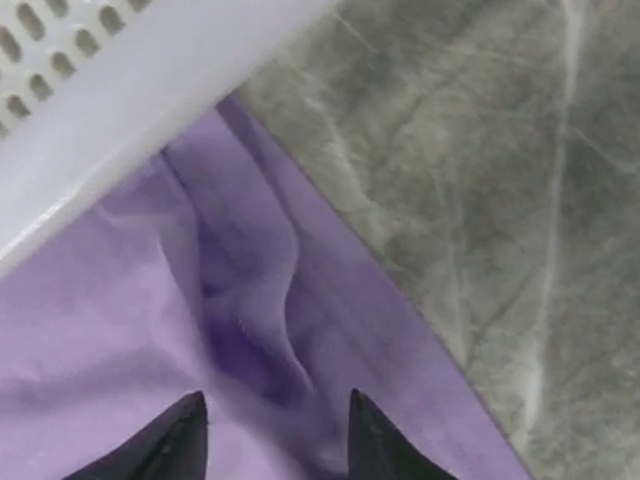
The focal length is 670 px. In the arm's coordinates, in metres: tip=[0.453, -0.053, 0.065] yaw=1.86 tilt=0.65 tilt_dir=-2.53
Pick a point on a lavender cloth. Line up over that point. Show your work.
Lavender cloth: pixel (211, 278)
Where the gripper would land: (323, 349)
Gap right in the image ≈ -0.034 m
Gap up in the image ≈ 0.019 m
Image right, in the arm's axes = (cos(yaw), sin(yaw)) = (cos(1.86), sin(1.86)) = (-0.285, 0.958)
Image up, in the arm's axes = (-sin(yaw), cos(yaw)) = (-0.958, -0.285)
Move = gap right * image right + gap up * image up = -0.034 * (-0.285, 0.958) + 0.019 * (-0.958, -0.285) = (-0.009, -0.038) m
Goal = tip + move = (0.453, -0.053) + (-0.009, -0.038) = (0.444, -0.091) m
Length of the move = sqrt((-0.009)^2 + (-0.038)^2) = 0.039 m
Already lined up (within 0.02 m)? 0.039 >= 0.02, so no
